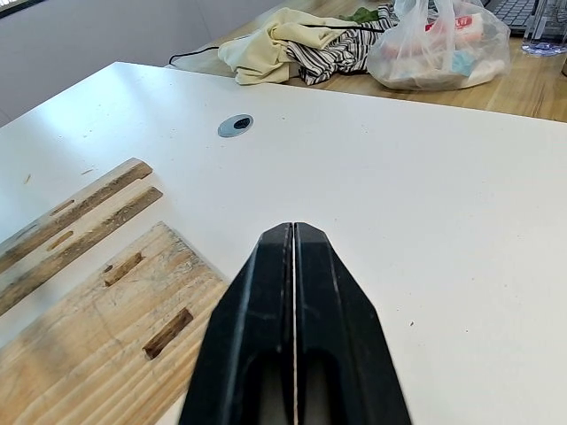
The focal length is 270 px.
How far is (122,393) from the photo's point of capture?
0.584 feet

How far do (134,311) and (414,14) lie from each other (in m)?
0.501

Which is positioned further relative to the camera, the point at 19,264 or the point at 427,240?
the point at 19,264

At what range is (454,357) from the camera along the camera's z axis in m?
0.171

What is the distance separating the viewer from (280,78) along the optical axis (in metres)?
0.514

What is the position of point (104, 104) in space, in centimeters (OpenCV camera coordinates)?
(-45.0, -28.7, 65.4)

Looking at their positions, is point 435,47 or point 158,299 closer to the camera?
point 158,299

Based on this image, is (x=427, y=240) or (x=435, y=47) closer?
(x=427, y=240)

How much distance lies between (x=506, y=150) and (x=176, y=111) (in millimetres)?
531

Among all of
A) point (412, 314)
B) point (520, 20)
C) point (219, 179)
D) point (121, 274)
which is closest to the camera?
point (412, 314)

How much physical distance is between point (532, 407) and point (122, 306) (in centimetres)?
28.5

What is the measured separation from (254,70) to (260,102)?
81mm

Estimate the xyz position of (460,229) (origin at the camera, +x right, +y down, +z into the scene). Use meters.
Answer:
(0.145, 0.007, 0.229)

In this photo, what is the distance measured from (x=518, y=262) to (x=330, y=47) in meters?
0.502

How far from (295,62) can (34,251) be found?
0.499m

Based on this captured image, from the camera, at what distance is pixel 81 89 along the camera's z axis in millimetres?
791

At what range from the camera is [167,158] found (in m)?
0.419

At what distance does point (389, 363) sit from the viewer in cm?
5.5

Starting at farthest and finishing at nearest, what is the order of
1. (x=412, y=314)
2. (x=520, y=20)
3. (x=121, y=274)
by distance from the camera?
(x=520, y=20)
(x=121, y=274)
(x=412, y=314)

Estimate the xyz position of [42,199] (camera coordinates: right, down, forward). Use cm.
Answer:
(-38.9, -3.5, 42.3)

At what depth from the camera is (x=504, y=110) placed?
1.131ft

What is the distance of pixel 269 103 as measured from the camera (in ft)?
1.515

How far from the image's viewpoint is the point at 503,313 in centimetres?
18.0
